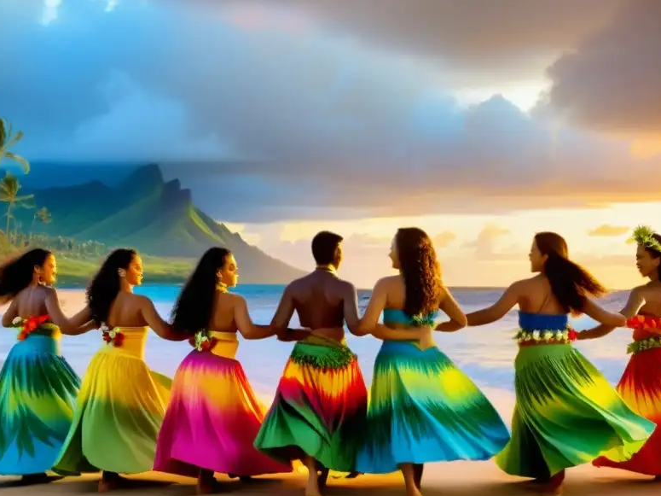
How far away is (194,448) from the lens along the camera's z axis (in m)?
6.74

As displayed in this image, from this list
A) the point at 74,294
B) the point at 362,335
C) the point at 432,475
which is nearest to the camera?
the point at 362,335

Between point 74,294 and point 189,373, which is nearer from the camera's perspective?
point 189,373

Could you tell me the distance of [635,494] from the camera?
6.90 metres

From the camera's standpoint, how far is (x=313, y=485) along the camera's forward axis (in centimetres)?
658

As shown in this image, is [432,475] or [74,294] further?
[74,294]

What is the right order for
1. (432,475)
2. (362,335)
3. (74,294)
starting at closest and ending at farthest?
(362,335) < (432,475) < (74,294)

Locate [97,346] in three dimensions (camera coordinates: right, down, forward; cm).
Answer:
(-644, 272, 2677)

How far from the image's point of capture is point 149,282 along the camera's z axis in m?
80.4

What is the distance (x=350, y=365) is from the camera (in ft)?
22.1

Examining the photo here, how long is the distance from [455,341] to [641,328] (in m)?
17.7

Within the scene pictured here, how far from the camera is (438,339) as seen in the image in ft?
88.4

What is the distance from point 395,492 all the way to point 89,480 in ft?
7.98

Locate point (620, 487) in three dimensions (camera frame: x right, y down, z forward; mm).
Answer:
(2210, 1827, 7178)

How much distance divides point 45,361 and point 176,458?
151 centimetres

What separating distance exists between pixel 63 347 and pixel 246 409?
819 inches

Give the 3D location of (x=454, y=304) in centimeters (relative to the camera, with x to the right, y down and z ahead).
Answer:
(85, 39, 656)

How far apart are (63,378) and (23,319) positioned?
1.81ft

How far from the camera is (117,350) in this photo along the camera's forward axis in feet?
23.6

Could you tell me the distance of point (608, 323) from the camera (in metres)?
6.82

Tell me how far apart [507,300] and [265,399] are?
7.87 meters

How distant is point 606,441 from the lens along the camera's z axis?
6.40m
